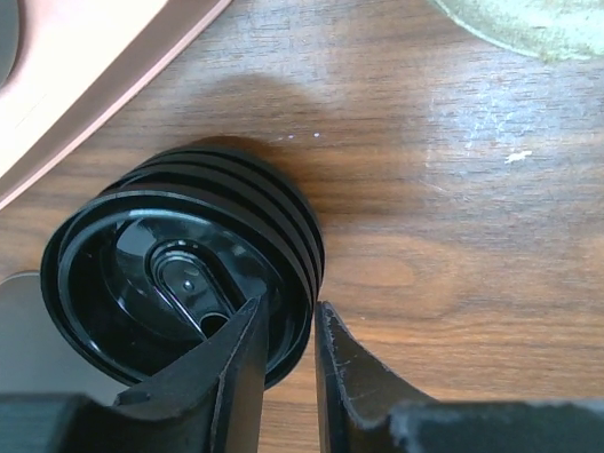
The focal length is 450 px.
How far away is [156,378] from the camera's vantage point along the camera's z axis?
3.33 inches

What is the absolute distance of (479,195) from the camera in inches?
6.62

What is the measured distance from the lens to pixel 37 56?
0.508 feet

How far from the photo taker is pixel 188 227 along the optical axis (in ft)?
0.475

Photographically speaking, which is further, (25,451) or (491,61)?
(491,61)

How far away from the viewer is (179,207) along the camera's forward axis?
0.136 m

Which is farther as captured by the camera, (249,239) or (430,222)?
(430,222)

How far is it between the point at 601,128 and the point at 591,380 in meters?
0.124

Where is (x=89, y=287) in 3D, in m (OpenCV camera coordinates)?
(-0.074, 0.021, 0.156)

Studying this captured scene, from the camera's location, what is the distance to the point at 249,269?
0.483 ft

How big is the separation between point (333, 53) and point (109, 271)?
0.363 feet

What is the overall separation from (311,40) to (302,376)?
169 millimetres

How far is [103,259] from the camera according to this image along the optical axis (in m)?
0.159

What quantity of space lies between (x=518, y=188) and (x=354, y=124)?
6.6cm

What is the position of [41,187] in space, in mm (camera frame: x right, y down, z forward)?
(-121, -18, 210)

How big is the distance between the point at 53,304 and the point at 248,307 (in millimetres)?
69

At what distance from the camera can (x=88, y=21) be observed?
0.476ft

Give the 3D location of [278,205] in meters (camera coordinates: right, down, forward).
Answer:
(-0.008, -0.007, 0.158)

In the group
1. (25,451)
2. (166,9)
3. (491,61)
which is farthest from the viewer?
(491,61)

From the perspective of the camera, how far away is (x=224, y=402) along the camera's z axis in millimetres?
85

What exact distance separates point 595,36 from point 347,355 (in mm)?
74

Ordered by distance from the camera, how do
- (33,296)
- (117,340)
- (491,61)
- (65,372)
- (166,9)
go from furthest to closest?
(33,296), (65,372), (117,340), (491,61), (166,9)
